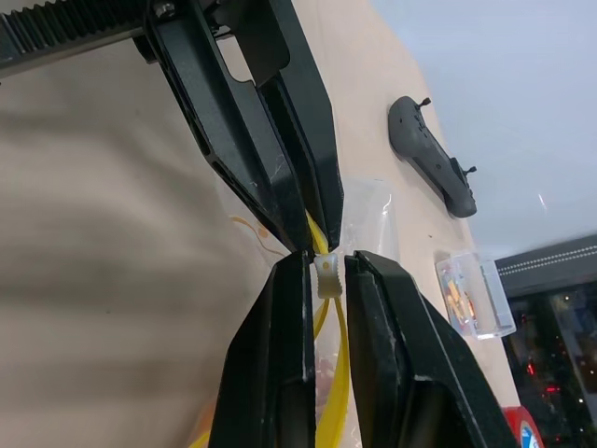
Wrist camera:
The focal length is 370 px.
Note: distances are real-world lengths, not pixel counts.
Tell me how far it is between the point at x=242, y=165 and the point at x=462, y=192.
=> Approximately 0.460m.
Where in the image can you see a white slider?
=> x=327, y=276
